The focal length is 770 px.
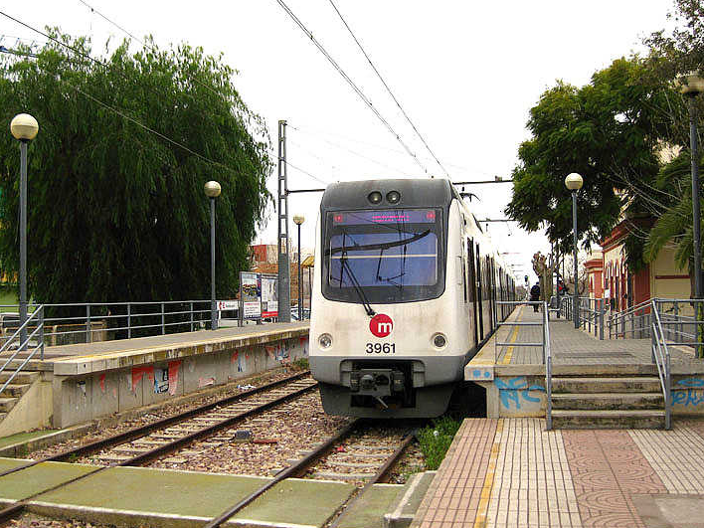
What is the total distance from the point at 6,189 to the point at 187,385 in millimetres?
12391

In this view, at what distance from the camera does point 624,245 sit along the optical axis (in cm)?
2864

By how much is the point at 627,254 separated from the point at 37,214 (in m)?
20.4

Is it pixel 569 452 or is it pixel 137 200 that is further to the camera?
pixel 137 200

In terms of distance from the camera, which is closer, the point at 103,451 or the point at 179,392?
the point at 103,451

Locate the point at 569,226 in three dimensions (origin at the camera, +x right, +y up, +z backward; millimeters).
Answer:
(8105, 1412, -29007)

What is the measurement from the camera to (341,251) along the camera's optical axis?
11357mm

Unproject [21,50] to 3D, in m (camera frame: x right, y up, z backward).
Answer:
(-10.45, 6.76, -24.26)

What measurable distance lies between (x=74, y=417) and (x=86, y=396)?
46 centimetres

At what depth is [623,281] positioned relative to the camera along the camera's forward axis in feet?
115

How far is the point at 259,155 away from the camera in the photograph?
1137 inches

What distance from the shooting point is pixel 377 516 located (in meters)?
6.80

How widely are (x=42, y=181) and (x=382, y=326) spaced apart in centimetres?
1659

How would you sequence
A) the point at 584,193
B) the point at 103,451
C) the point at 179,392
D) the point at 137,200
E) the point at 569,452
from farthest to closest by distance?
the point at 584,193 > the point at 137,200 > the point at 179,392 > the point at 103,451 > the point at 569,452

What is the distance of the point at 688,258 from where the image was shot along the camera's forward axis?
19161 millimetres

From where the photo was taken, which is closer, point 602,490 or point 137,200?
point 602,490

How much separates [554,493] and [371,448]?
168 inches

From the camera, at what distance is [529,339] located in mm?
18099

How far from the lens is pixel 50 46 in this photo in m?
24.5

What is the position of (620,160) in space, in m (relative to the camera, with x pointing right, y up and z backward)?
(9.29, 3.57, -26.86)

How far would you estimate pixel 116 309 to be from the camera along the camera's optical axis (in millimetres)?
25399

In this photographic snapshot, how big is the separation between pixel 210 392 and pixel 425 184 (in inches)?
282

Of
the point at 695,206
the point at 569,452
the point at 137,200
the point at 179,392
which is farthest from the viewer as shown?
the point at 137,200
